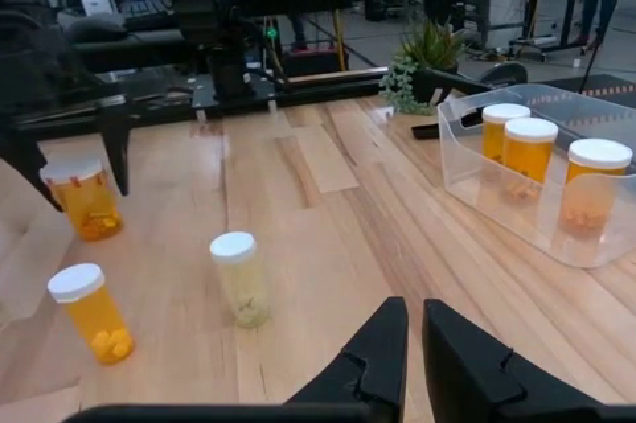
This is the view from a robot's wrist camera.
To crop the small pale bottle near [236, 257] out of the photo while keeping the white cap near [602, 153], which edge should you trim from: top or bottom?
Answer: bottom
Which way would you flick the small pale bottle near [236, 257], left or right from the camera's view, to widen its gap to the white cap near [602, 153]?
Answer: left
If a robot asked for the item further left, in the camera's view, chose wrongly, which did it take, the small pale bottle near [236, 257] or the white cap near [602, 153]?
Answer: the white cap
